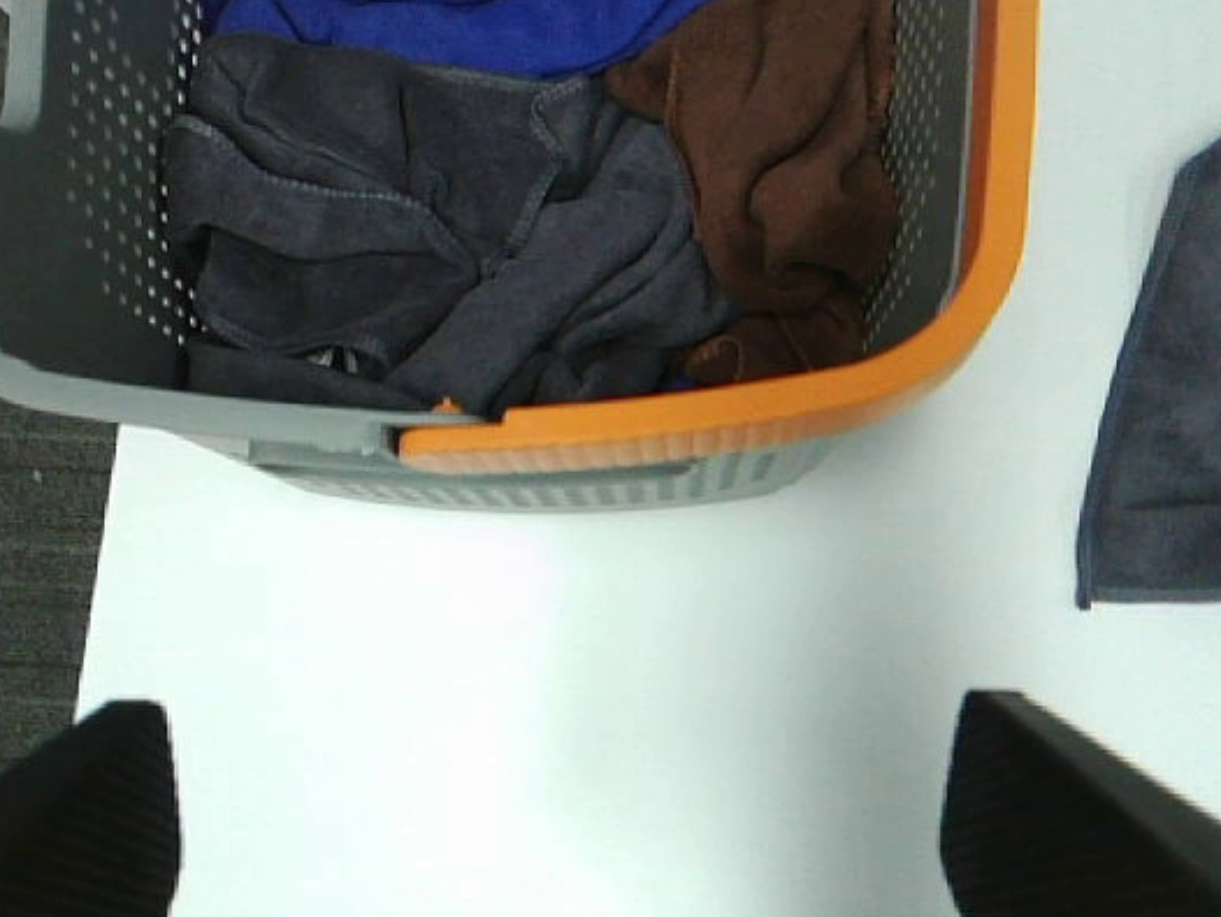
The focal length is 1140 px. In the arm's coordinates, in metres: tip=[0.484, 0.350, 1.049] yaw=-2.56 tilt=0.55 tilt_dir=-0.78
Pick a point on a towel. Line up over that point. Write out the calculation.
Towel: pixel (1215, 414)
Going straight down, the gripper lands at: (646, 707)
Offset right in the image: about 0.212 m
Offset up in the image: about 0.112 m
Image right, in the arm's axes = (cos(yaw), sin(yaw)) = (cos(-2.56), sin(-2.56)) = (-0.836, -0.549)
Image up, in the arm's axes = (-sin(yaw), cos(yaw)) = (0.549, -0.836)
Move = offset right * image right + offset up * image up = 0.212 * (-0.836, -0.549) + 0.112 * (0.549, -0.836) = (-0.116, -0.210) m
Target = tip + move = (0.484, 0.350) + (-0.116, -0.210) = (0.368, 0.140) m
Length of the move = sqrt((-0.116)^2 + (-0.210)^2) = 0.240 m
Lined up already (within 0.02 m)? 0.240 >= 0.02, so no
